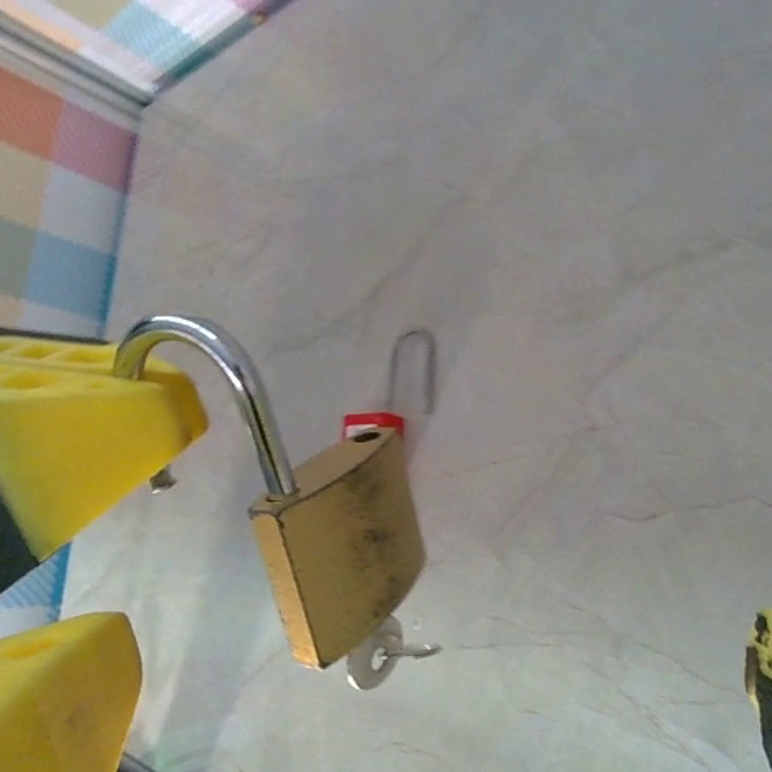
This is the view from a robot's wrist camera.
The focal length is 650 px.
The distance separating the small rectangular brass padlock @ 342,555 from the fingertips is 0.059 m.
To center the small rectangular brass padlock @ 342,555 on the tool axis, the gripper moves 0.022 m to the left and 0.025 m down.
